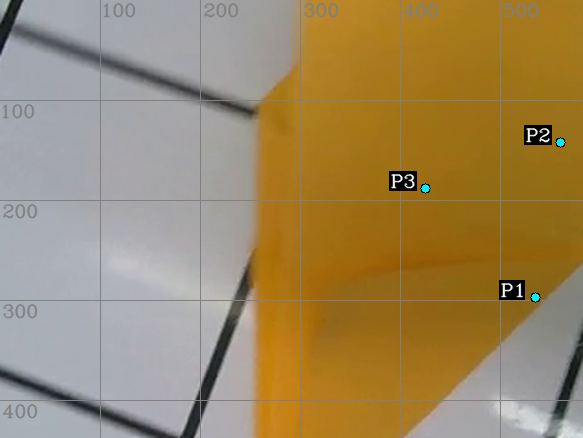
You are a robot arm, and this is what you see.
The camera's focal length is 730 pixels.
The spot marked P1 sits 21 cm from the camera.
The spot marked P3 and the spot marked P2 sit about 4 cm from each other.
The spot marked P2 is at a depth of 21 cm.
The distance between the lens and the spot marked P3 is 20 cm.
